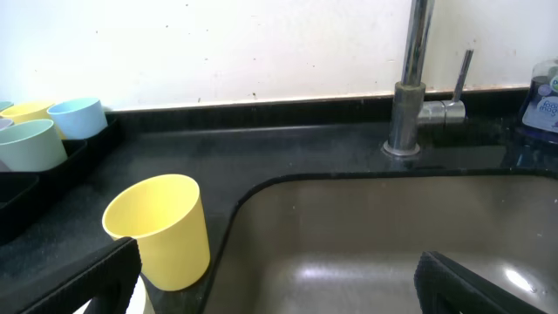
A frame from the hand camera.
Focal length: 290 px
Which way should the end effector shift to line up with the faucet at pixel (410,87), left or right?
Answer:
Right
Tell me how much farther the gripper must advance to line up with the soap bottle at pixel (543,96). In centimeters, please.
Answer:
30.1 centimeters
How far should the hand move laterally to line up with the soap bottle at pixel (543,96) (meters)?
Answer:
0.319 meters right
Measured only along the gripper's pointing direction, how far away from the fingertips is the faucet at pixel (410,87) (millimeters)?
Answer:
284 millimeters
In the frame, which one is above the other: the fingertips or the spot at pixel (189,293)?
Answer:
The fingertips
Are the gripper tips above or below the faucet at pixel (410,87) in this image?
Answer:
Below
